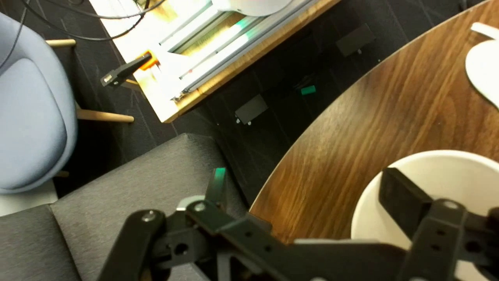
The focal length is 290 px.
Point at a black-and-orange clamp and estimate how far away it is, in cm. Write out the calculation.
Location: (113, 79)
Opposite edges: (102, 85), (154, 55)
Size in pixels = sqrt((154 - 102)**2 + (85 - 55)**2) = 60 px
Physical size ~ 10.7 cm
Distance from the camera = focal length * physical size / size in pixels = 290 * 10.7 / 60 = 51.7 cm
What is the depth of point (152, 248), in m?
0.09
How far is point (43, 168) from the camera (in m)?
1.12
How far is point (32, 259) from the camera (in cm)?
100.4
